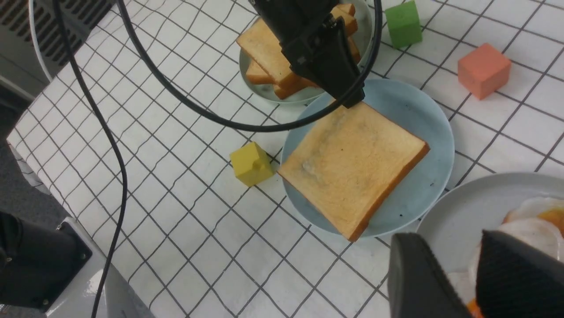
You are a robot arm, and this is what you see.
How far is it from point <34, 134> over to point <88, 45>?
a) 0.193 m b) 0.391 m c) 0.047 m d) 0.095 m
a
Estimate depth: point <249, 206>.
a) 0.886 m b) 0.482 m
b
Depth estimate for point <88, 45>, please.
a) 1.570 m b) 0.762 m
b
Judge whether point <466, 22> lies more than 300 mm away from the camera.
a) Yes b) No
a
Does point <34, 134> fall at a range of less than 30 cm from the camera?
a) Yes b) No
b
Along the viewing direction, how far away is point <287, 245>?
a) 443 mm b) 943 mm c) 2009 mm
a
